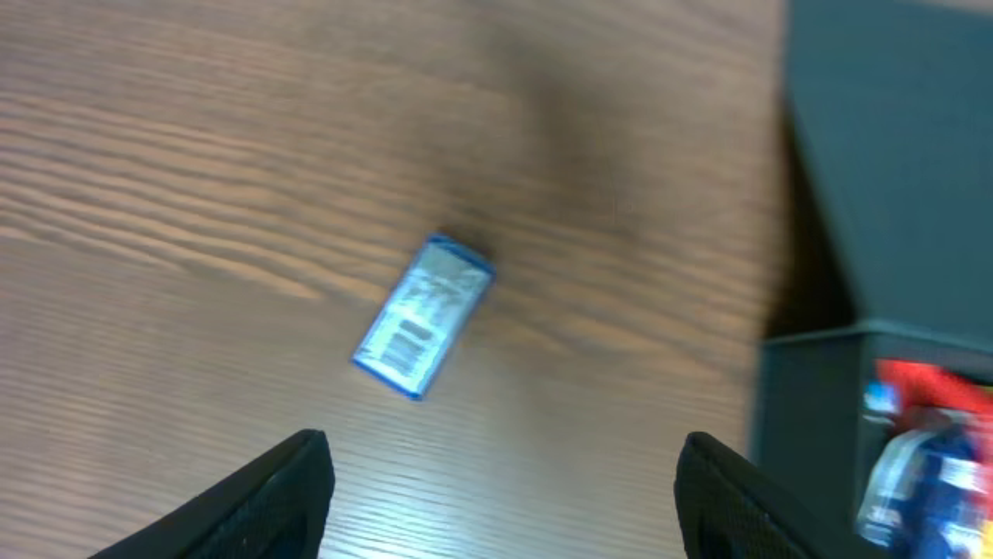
Question: What is the two-direction offset between the gripper axis and the container at column 908, row 173? Use centimetres. Use a full sentence.
Answer: The sideways and vertical offset from the gripper's axis to the container at column 908, row 173 is 21.7 centimeters right and 0.7 centimeters up.

Question: How far is the small blue packet at column 422, row 315 laterally from where the fingertips are? Use centimetres. Use a full sentence.
Answer: With respect to the gripper tips, the lateral displacement of the small blue packet at column 422, row 315 is 3.8 centimeters left.

Question: how far ahead along the gripper direction is the container at column 908, row 173
Use centimetres. Use a full sentence.
Answer: Moving straight along its axis, the tool tip reaches the level of the container at column 908, row 173 after 19.2 centimeters.

Question: Along the direction of approach, how far does the small blue packet at column 422, row 315 lie ahead of the tips? Use centimetres. Use a full sentence.
Answer: The fingertips would draw level with the small blue packet at column 422, row 315 after a forward move of 14.5 centimeters.

